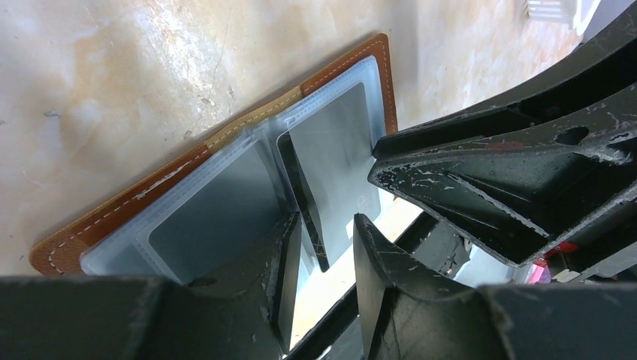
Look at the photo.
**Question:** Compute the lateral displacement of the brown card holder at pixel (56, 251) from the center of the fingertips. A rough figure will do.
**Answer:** left: 8 centimeters

